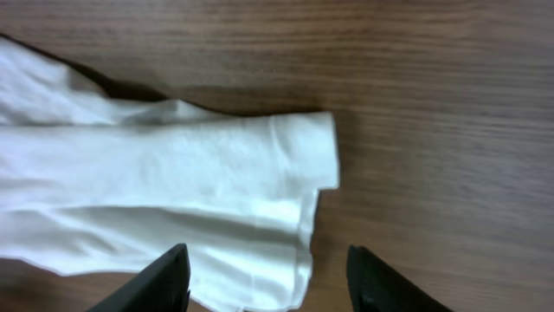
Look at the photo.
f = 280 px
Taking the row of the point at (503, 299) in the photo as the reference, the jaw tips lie above it.
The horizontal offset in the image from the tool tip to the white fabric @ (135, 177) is 7.4cm to the left.
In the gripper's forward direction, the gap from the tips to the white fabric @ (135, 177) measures 5.8cm.
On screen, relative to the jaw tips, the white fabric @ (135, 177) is higher.
